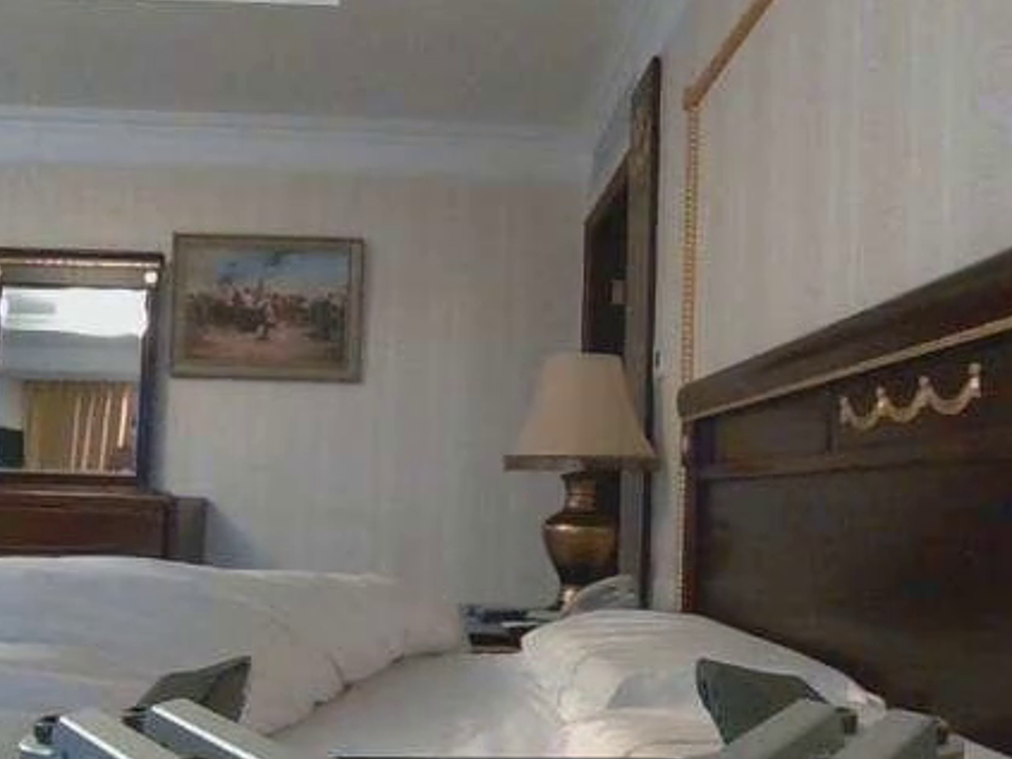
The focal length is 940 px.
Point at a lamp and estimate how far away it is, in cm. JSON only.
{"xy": [577, 432], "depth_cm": 245.6}
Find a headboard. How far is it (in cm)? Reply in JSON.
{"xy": [994, 556], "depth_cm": 101.6}
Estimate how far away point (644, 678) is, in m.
1.264
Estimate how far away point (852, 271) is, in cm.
146.3
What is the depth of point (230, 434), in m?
3.840
